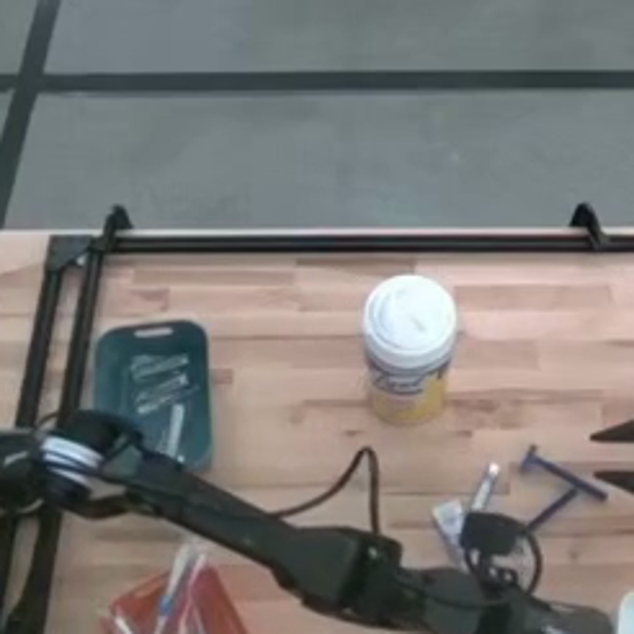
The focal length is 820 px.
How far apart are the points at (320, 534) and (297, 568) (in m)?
0.04
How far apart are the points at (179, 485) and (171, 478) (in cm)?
0.9
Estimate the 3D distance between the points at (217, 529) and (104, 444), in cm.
12.8
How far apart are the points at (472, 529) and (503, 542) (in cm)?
4.3
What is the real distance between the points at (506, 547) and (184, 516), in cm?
31.0
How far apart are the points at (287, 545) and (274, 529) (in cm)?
1.8
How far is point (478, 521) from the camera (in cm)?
82.2
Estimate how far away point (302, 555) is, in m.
0.73
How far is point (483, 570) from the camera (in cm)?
73.8
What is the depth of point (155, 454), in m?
0.69
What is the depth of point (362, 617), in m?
0.71
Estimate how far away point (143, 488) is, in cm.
67.5
